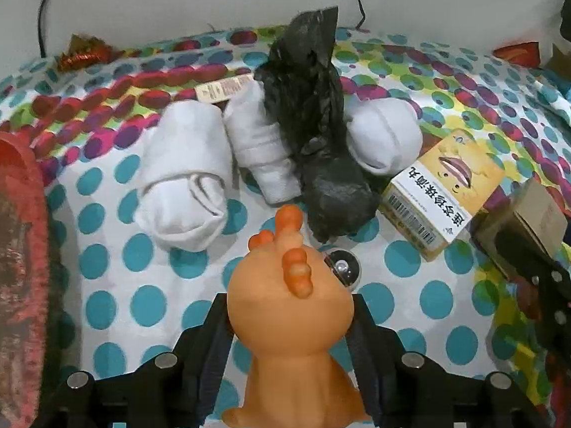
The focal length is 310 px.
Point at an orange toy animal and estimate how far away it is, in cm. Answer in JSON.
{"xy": [289, 309], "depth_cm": 8.9}
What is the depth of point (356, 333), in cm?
9.4
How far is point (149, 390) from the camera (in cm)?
6.2
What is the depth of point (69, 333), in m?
0.147
